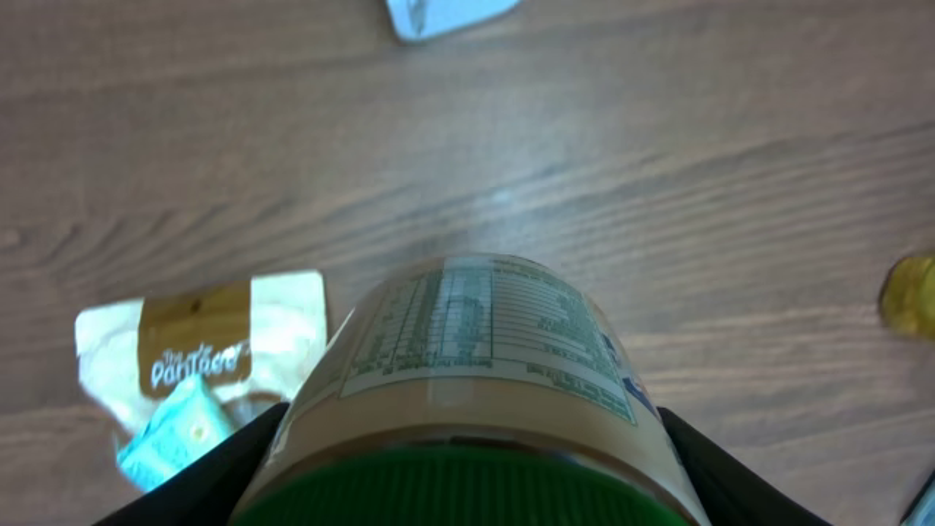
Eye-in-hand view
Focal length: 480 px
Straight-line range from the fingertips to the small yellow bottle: 36 centimetres.
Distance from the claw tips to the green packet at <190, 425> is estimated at 23 centimetres.
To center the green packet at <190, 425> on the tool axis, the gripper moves 15 centimetres to the left and 12 centimetres down.
